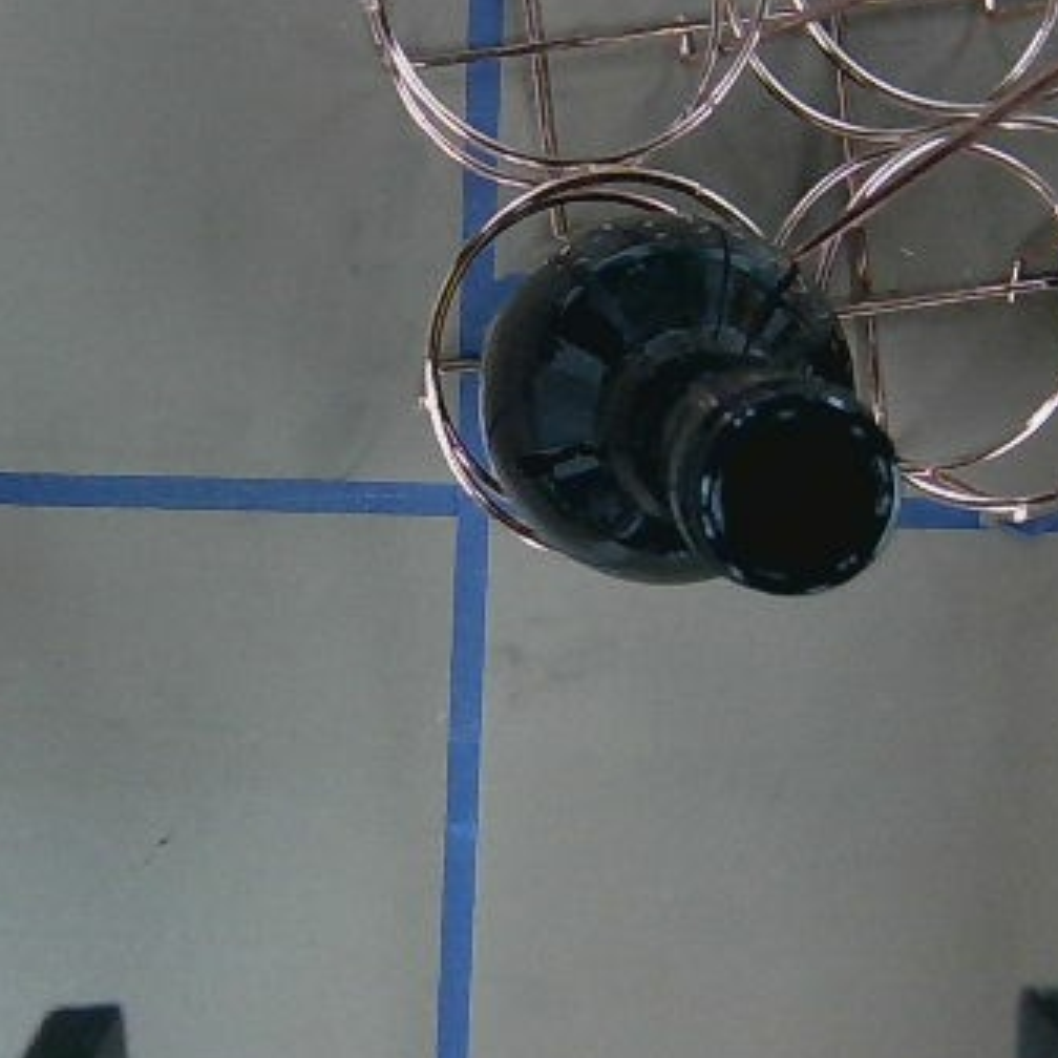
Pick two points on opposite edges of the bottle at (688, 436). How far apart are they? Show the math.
Actual span ~ 6.8 cm
Edge pixels: (675, 580), (709, 226)
Span in the image = sqrt((709 - 675)**2 + (580 - 226)**2) = 356 px
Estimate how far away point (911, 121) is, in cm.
42.6
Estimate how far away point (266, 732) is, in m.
0.448
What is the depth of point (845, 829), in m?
0.452
